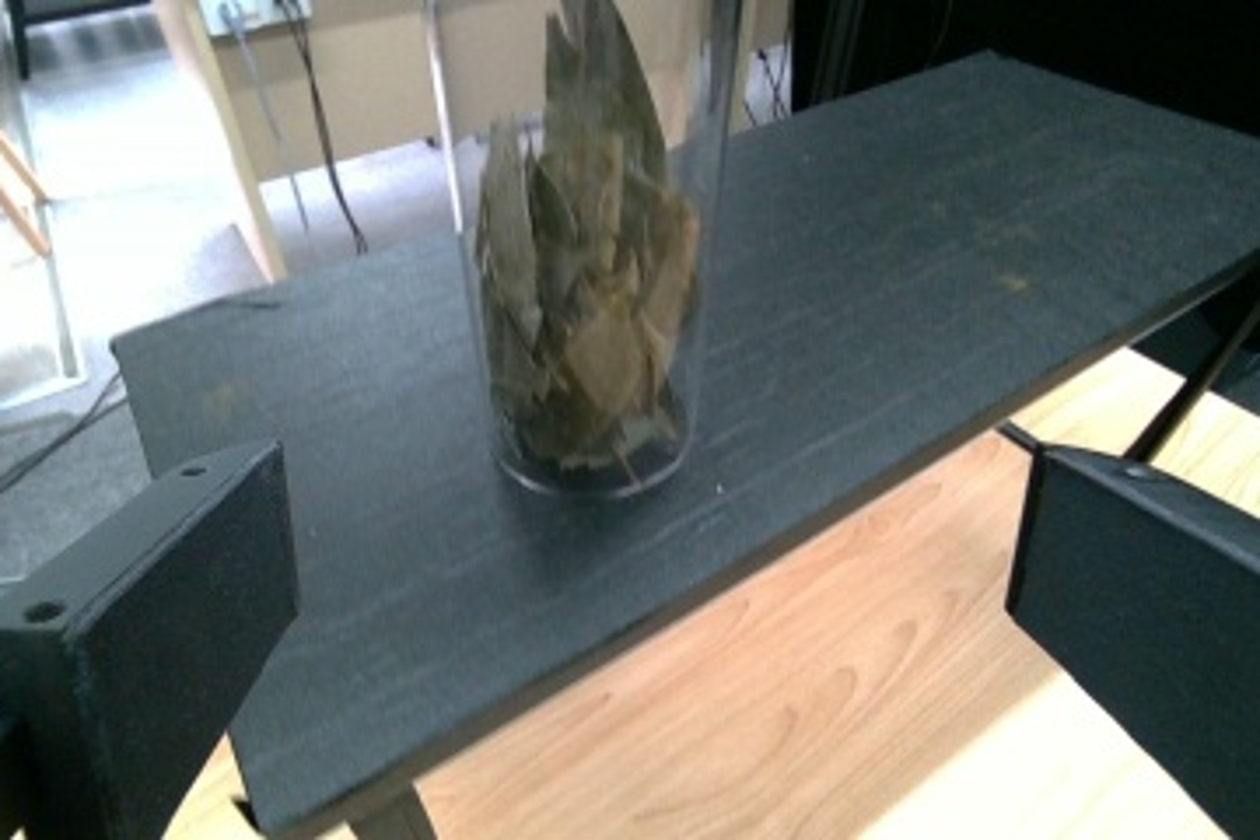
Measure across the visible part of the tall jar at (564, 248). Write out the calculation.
True size ≈ 6.2 cm
Edges: (463, 248), (708, 248)
Apparent size = 708 − 463 = 245 px
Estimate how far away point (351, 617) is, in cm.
19.6
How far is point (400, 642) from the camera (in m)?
0.19
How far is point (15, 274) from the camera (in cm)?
196.2
